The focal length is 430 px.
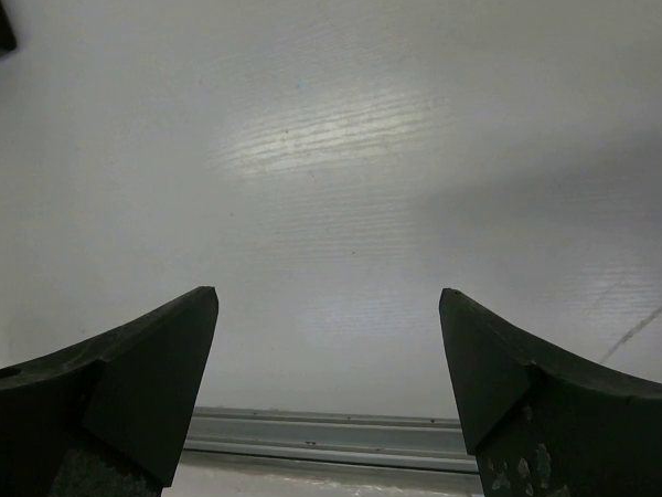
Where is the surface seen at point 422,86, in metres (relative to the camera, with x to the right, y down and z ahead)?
(0.055, -0.098, 0.260)

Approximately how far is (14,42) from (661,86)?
468 millimetres

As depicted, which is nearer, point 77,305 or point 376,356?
point 376,356

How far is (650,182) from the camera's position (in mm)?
231

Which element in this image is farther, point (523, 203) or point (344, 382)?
point (344, 382)

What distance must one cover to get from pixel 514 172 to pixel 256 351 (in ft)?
0.81

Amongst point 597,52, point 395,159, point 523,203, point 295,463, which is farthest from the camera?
point 295,463

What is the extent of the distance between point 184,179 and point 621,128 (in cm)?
29.7

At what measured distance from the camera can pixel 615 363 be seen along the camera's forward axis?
266 millimetres

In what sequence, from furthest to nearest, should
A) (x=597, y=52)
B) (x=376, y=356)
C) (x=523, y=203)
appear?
(x=376, y=356) → (x=523, y=203) → (x=597, y=52)

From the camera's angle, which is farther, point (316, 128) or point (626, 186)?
point (316, 128)

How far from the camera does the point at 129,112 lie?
344 mm

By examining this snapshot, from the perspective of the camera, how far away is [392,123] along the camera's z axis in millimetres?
273

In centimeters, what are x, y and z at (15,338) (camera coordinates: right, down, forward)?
(-35.1, 10.0, 48.9)

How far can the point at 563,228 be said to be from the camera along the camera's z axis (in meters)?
0.25

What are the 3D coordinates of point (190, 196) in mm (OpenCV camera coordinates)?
(-111, -42, 345)

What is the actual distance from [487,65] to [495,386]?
0.21 metres

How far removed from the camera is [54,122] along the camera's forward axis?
0.38 metres

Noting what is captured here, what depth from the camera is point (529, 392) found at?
0.08 meters

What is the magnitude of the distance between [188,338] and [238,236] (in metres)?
0.22

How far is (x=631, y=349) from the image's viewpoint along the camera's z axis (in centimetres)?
26.0

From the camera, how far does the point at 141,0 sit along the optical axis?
0.31 meters

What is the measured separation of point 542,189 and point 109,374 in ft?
0.80
